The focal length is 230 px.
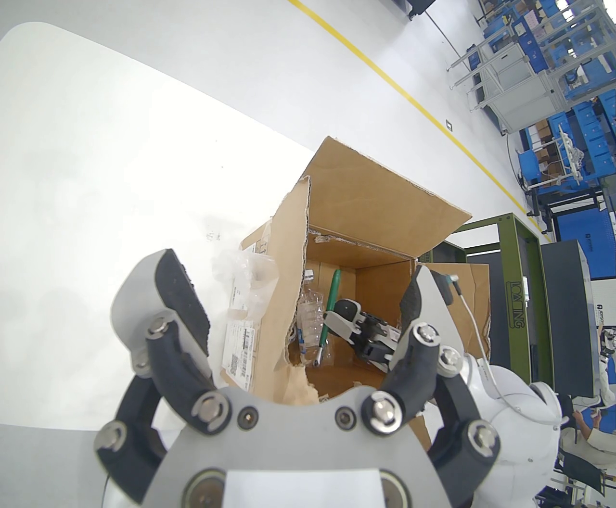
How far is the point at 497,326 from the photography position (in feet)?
3.245

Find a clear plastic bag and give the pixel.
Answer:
[241, 287]

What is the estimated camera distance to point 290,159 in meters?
0.528

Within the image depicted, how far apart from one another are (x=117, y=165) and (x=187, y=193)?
0.110 metres

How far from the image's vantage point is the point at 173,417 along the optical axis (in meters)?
0.340

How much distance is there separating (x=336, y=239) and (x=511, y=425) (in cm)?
31.1

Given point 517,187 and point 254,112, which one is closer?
point 254,112

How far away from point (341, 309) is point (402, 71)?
9.194 feet

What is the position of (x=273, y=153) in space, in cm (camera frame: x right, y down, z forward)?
(-5.9, -22.7, 50.6)

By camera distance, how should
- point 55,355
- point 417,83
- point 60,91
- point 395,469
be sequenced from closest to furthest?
point 395,469 → point 55,355 → point 60,91 → point 417,83

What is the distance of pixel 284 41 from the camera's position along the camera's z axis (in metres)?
1.416

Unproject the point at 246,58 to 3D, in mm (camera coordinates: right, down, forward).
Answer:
(-302, -1121, 1248)

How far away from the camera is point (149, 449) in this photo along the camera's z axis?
67 mm

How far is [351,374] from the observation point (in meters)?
0.429

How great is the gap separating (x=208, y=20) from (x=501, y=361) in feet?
7.322

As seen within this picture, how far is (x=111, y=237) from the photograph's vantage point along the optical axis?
0.336m

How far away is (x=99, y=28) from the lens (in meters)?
0.870

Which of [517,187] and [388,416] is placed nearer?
[388,416]
